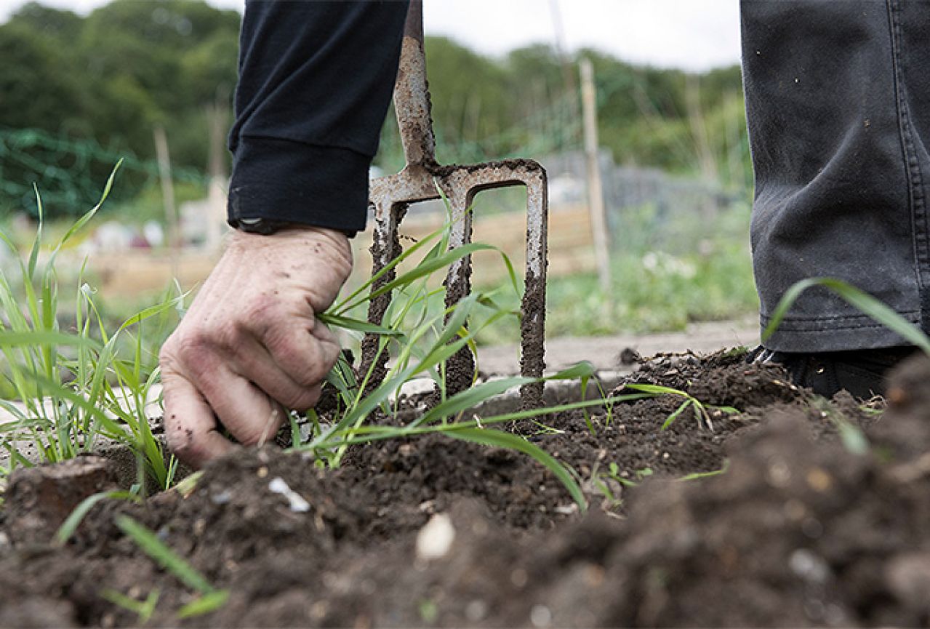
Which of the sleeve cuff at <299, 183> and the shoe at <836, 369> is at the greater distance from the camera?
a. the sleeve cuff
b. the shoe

b

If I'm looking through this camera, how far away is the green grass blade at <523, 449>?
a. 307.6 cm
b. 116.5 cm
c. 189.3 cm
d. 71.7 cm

d

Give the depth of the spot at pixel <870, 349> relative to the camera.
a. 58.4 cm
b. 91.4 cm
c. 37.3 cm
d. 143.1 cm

b

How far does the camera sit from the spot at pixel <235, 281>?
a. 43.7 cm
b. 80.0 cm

b

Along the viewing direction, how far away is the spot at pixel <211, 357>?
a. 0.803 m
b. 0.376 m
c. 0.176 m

a

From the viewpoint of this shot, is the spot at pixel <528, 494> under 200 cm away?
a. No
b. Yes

b

